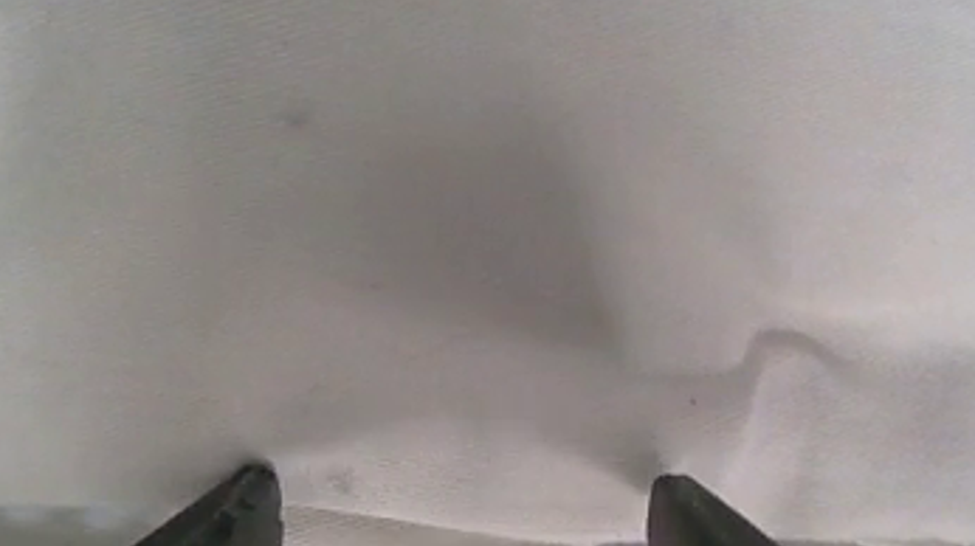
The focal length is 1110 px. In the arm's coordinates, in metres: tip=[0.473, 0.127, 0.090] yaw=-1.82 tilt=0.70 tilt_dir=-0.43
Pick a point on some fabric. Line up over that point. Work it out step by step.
Fabric: pixel (505, 97)
Where the gripper would land: (463, 497)
Offset right in the image ≈ 0.004 m
Offset up in the image ≈ 0.052 m
Image right, in the arm's axes = (cos(yaw), sin(yaw)) = (cos(-1.82), sin(-1.82)) = (-0.247, -0.969)
Image up, in the arm's axes = (-sin(yaw), cos(yaw)) = (0.969, -0.247)
Move = offset right * image right + offset up * image up = 0.004 * (-0.247, -0.969) + 0.052 * (0.969, -0.247) = (0.049, -0.017) m
Goal = tip + move = (0.473, 0.127) + (0.049, -0.017) = (0.522, 0.110) m
Length of the move = sqrt(0.049^2 + (-0.017)^2) = 0.052 m
Lined up before moving (within 0.02 m)? 0.052 >= 0.02, so no
